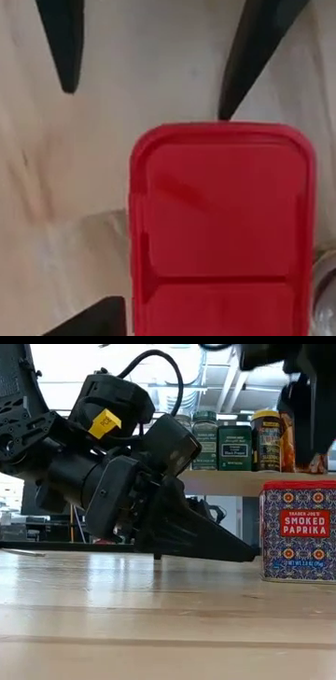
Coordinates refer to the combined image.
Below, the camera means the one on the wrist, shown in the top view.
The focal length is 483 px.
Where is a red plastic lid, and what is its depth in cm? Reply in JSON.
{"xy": [221, 243], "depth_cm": 12.4}
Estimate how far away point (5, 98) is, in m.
0.19
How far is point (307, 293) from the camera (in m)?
0.13
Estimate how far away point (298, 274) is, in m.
0.13
